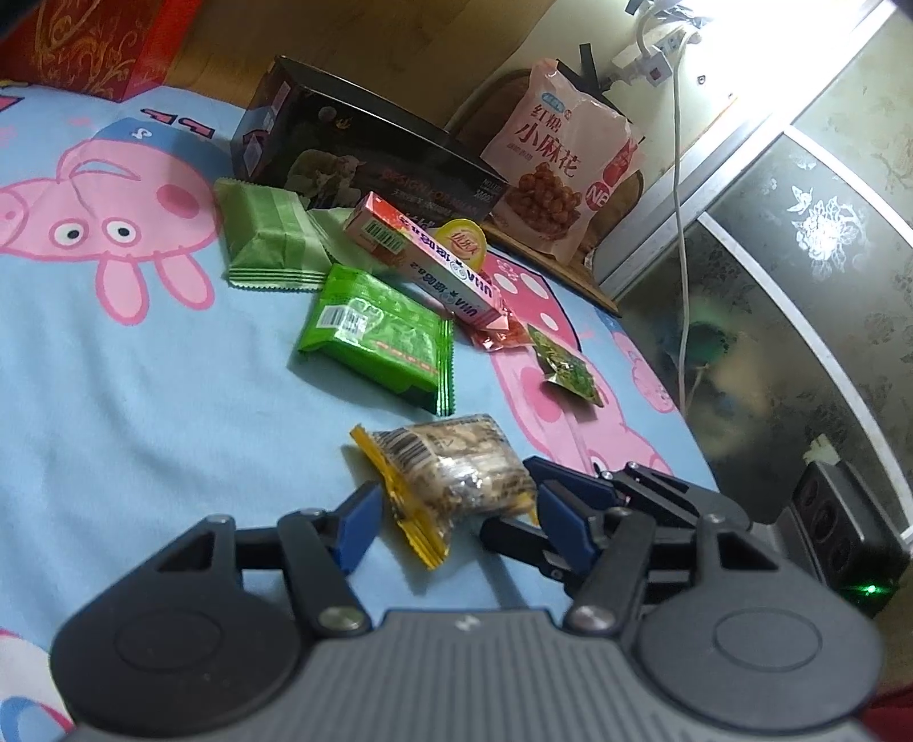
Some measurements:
<question>How wide is the bright green foil packet at (x=363, y=323), so I know how far to open the claw?
a) 126 mm
b) 76 mm</question>
<answer>b) 76 mm</answer>
<question>Between the bright green foil packet at (x=363, y=323) and the barcode at (x=378, y=230), which is further from where the shot was taken?
a) the barcode
b) the bright green foil packet</question>
<answer>a) the barcode</answer>
<question>Distance from the barcode at (x=378, y=230) to the bright green foil packet at (x=363, y=323)?
a) 68 mm
b) 105 mm</question>
<answer>a) 68 mm</answer>
